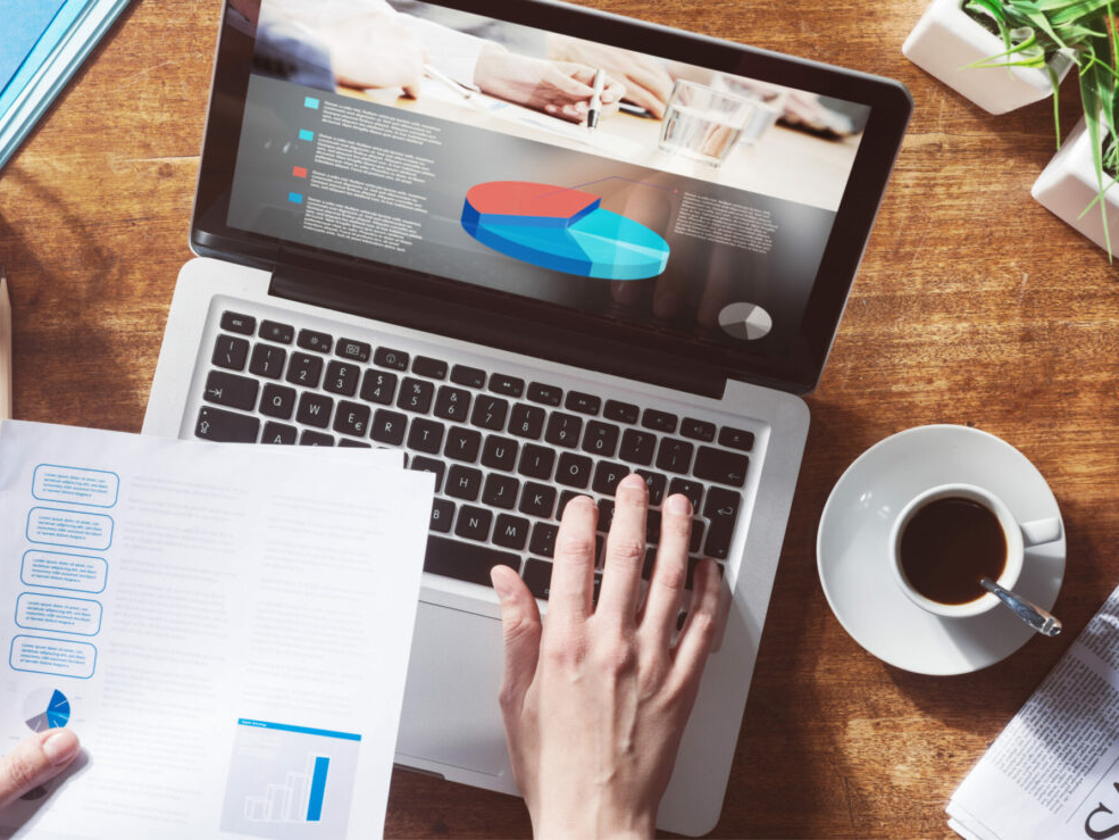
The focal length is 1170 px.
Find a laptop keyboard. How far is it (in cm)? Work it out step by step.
Position in the image: (473, 440)
Edge pixels: (199, 373), (737, 508)
Size in the image = √((737 - 199)² + (508 - 373)²) = 555 px
Actual size ≈ 26.9 cm
Depth = focal length · actual size / size in the image = 1170 · 26.9 / 555 = 56.7 cm
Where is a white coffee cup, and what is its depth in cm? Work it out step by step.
Position in the image: (1011, 547)
Edge pixels: (893, 566), (1060, 525)
Size in the image = √((1060 - 893)² + (566 - 525)²) = 172 px
Actual size ≈ 8.0 cm
Depth = focal length · actual size / size in the image = 1170 · 8.0 / 172 = 54.4 cm
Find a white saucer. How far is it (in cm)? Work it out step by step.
Position in the image: (874, 567)
Edge pixels: (905, 670), (951, 426)
Size in the image = √((951 - 905)² + (670 - 426)²) = 248 px
Actual size ≈ 12.1 cm
Depth = focal length · actual size / size in the image = 1170 · 12.1 / 248 = 57.1 cm
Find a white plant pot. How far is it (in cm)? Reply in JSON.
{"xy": [1080, 193], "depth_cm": 56.7}
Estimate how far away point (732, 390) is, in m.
0.57
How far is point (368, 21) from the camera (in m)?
0.54
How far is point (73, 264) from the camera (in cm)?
61.2
